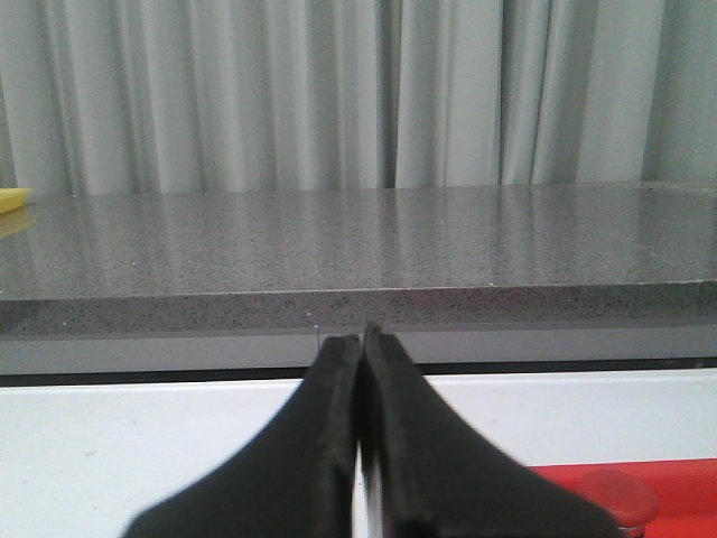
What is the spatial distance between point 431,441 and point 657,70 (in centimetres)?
112.5

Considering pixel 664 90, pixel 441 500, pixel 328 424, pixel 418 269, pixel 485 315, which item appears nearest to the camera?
pixel 441 500

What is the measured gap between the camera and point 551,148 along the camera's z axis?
1.05 metres

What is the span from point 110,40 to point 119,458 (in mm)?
863

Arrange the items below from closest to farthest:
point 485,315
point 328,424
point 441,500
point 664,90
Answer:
point 441,500, point 328,424, point 485,315, point 664,90

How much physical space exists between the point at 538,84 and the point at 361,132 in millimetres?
338

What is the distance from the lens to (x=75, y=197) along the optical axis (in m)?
1.11

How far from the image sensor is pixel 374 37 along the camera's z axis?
999mm

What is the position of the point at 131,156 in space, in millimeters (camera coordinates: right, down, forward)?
(-461, -177, 1119)

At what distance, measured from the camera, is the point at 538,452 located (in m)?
0.45

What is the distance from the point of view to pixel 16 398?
549mm

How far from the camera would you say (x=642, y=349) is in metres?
0.57

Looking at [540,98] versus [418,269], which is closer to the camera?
[418,269]

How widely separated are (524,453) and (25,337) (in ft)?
1.61

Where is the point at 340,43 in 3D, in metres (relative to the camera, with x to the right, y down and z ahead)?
(-0.036, -0.369, 1.013)

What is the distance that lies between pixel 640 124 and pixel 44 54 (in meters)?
1.11

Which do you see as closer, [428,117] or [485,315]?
[485,315]

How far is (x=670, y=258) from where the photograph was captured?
61.4 cm

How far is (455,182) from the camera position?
108.6cm

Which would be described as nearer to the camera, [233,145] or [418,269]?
[418,269]

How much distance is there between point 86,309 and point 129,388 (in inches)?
3.56

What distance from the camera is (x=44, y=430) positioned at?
19.44 inches

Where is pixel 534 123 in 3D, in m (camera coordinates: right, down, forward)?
(0.333, -0.228, 1.046)
